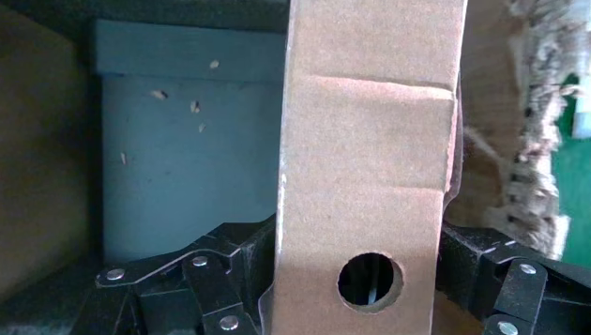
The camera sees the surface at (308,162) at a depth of 124 millimetres.
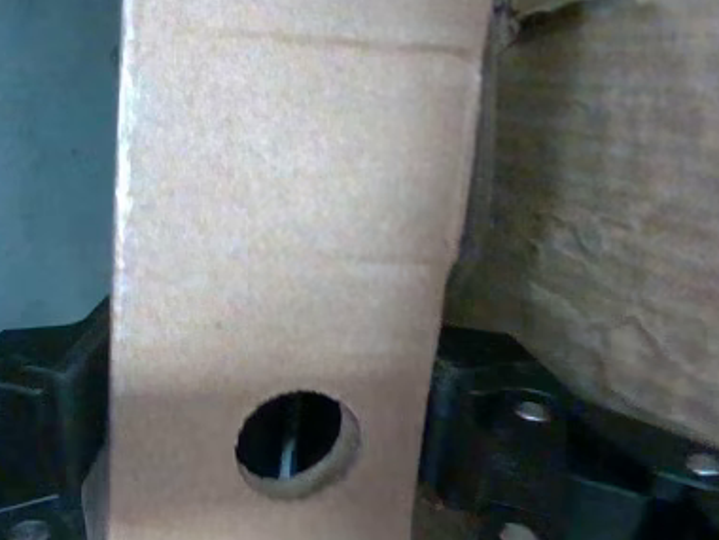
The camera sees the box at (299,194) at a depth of 124 millimetres.
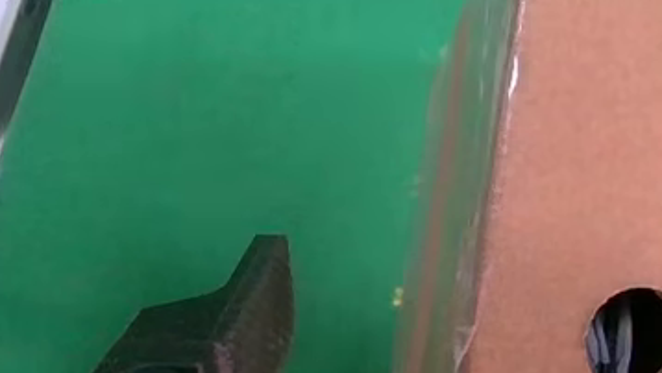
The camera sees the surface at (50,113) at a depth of 403 millimetres.
